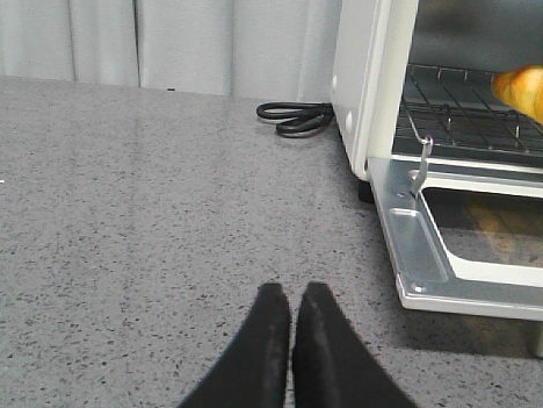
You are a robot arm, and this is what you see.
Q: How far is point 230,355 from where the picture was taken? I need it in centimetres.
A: 8.6
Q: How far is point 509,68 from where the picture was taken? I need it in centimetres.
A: 59.2
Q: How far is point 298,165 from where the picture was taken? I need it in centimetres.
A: 49.6
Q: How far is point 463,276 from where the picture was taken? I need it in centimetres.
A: 28.9
